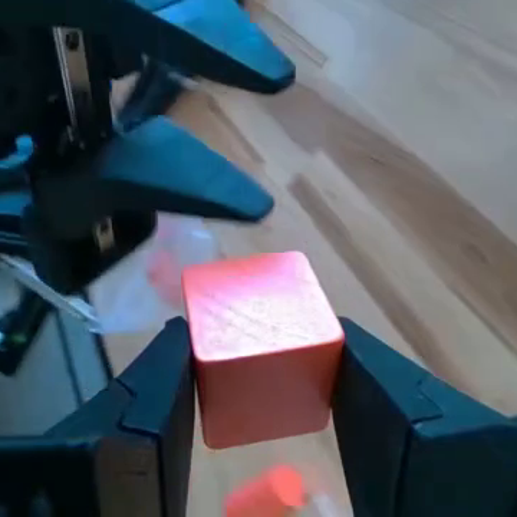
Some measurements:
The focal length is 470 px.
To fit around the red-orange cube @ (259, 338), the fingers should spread 2.8 cm.
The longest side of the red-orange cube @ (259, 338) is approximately 4.1 cm.
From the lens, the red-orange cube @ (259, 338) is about 9.0 cm away.
